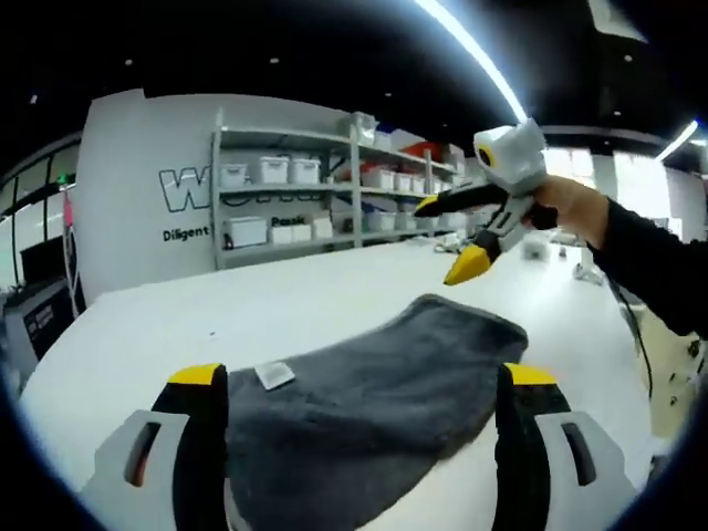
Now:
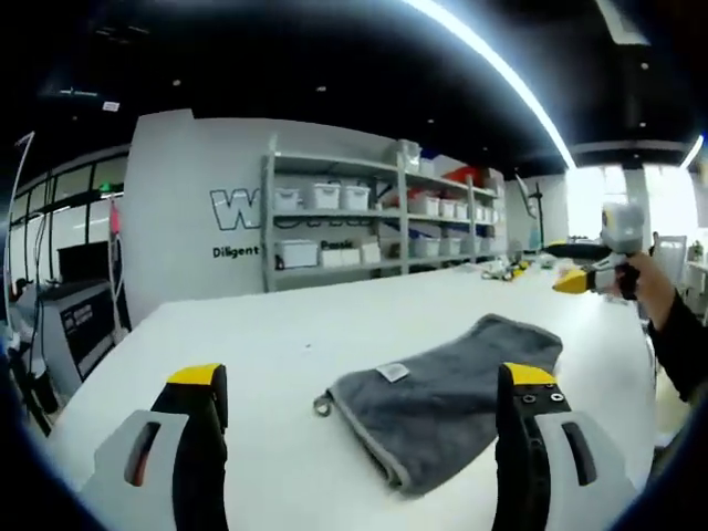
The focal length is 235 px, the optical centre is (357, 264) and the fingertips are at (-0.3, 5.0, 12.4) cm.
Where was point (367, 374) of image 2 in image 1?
[245, 375]
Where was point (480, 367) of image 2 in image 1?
[402, 371]
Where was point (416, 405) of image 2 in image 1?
[286, 428]
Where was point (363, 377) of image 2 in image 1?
[239, 379]
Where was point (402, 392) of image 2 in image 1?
[274, 405]
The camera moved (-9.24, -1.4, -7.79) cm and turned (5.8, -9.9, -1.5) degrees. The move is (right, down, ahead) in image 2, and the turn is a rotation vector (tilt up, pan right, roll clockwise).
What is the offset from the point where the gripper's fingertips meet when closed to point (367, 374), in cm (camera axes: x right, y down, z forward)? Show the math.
In image 1: (245, 375)
Lens distortion: too large to triangulate
Estimated depth ≈ 27.4 cm
Right of the camera ≈ 1.3 cm
Down from the camera ≈ 13.9 cm
Offset = (right, down, depth) − fingertips = (1.3, 13.9, 27.4) − (-0.3, 5.0, 12.4) = (1.6, 8.9, 15.0) cm
Is that point where the fingertips would close? no
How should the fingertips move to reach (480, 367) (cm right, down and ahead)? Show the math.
In image 1: (402, 371)
Lens distortion: too large to triangulate
Estimated depth ≈ 26.4 cm
Right of the camera ≈ 16.6 cm
Down from the camera ≈ 13.9 cm
Offset = (right, down, depth) − fingertips = (16.6, 13.9, 26.4) − (-0.3, 5.0, 12.4) = (16.9, 8.9, 14.0) cm
Is that point where the fingertips would close? no
